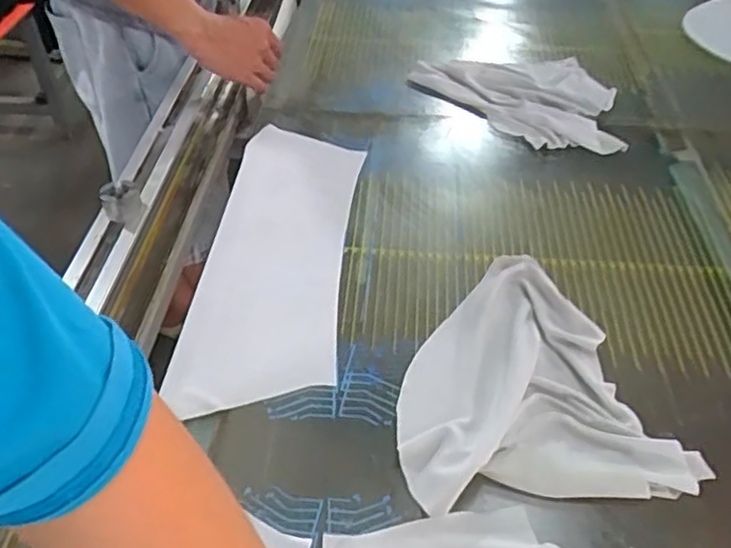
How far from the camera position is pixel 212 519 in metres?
0.288

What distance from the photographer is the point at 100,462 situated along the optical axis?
9.96 inches

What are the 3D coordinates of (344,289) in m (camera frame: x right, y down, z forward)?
(-0.022, 0.016, 0.699)

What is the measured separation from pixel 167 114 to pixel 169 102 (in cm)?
1.8

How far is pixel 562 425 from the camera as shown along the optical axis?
563 millimetres

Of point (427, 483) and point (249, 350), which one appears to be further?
point (249, 350)

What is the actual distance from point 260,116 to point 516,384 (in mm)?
575

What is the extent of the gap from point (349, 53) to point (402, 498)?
751 millimetres

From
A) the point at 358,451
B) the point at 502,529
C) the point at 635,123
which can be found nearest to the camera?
the point at 502,529

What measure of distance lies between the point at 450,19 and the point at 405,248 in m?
0.685

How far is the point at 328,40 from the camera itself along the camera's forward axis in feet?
3.661

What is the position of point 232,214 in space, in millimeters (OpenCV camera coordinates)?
(-158, -70, 797)

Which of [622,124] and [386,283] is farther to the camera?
[622,124]

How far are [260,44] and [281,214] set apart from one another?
260mm

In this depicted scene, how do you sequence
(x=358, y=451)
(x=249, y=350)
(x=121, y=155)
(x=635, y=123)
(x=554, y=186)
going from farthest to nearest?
1. (x=121, y=155)
2. (x=635, y=123)
3. (x=554, y=186)
4. (x=249, y=350)
5. (x=358, y=451)

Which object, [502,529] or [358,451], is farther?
[358,451]

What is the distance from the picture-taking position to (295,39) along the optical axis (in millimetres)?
1159

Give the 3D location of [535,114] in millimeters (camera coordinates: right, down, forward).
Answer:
(230, -215, 910)

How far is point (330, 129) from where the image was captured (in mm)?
936

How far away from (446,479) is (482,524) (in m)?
0.041

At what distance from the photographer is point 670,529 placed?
0.507m

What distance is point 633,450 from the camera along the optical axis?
21.39 inches

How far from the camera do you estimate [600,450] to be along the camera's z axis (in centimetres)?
54.6
